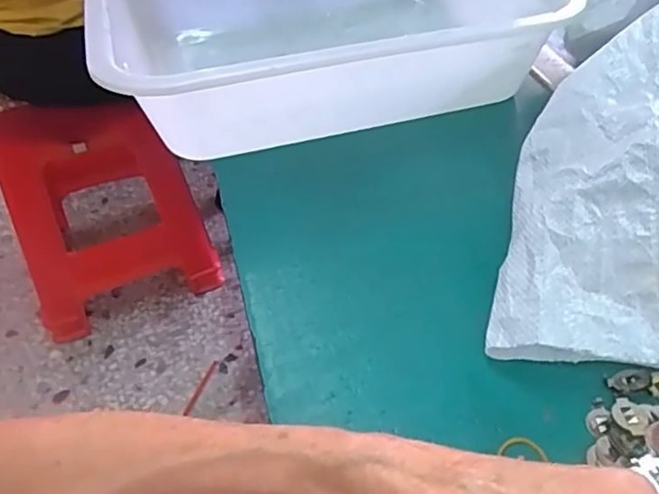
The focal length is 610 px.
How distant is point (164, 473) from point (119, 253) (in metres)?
1.038

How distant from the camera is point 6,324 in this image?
4.536ft

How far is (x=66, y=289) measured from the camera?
125.3 centimetres

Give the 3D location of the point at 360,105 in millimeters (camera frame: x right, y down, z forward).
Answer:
(24, -108, 457)

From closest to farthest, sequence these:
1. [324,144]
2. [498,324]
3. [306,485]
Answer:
[306,485] → [498,324] → [324,144]

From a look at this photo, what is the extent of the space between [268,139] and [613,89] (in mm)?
247

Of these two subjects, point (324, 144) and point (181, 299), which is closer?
point (324, 144)

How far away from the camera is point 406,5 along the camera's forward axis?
2.180ft

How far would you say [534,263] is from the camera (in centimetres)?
32.9

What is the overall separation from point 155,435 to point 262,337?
3.53 inches

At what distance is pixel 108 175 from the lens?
4.759ft

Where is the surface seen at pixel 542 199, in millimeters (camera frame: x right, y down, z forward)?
(127, -28, 354)

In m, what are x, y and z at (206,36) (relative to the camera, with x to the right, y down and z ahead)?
(-0.128, -0.221, 0.626)

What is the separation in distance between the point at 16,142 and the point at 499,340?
3.203 feet

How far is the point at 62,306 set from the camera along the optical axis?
1.278 m

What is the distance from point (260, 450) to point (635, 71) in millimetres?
306

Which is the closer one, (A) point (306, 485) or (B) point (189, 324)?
(A) point (306, 485)

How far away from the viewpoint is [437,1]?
25.69 inches

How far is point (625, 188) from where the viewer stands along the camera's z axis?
31.2 cm

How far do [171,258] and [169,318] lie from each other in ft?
0.568

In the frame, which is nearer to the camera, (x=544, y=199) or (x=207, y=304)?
(x=544, y=199)

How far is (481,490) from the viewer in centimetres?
20.4

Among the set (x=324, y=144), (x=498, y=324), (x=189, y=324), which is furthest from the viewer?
(x=189, y=324)
